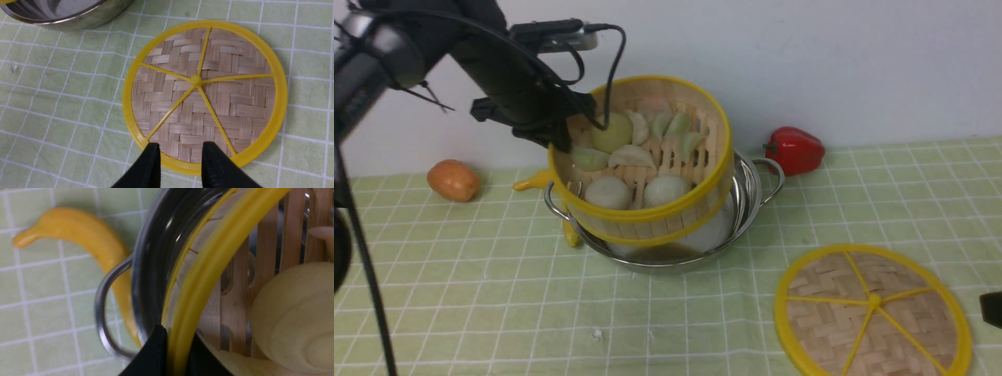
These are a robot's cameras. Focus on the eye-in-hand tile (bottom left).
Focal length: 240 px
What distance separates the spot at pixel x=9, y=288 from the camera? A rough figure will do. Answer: Approx. 25 centimetres.
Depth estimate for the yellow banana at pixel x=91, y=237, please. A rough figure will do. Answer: Approx. 24 centimetres.
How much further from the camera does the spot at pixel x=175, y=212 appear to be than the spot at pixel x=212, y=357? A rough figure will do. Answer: Approx. 12 centimetres.
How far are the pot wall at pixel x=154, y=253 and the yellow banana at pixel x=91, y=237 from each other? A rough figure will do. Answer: Approx. 8 centimetres.
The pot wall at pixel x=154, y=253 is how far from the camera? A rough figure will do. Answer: Approx. 21 centimetres.
